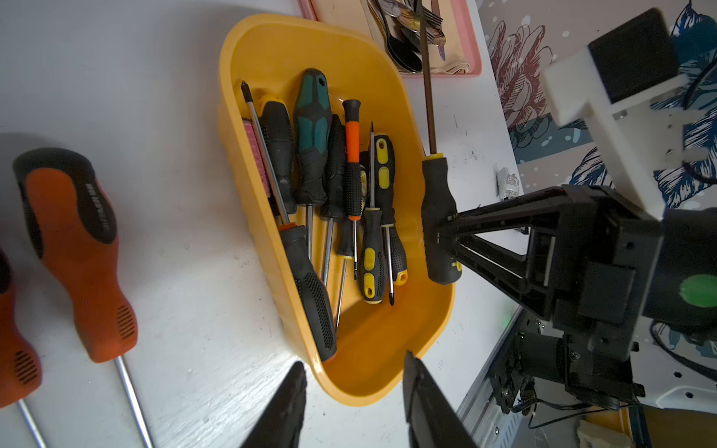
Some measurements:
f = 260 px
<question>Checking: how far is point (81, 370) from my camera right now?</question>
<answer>Depth: 13.5 centimeters.</answer>
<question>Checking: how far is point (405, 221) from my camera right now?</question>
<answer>Depth: 26.3 centimeters.</answer>
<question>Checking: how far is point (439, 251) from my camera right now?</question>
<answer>Depth: 18.5 centimeters.</answer>
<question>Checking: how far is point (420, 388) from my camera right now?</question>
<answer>Depth: 7.8 centimeters.</answer>
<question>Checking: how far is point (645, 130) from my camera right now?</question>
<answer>Depth: 11.9 centimeters.</answer>
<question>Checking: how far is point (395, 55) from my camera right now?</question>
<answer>Depth: 32.0 centimeters.</answer>
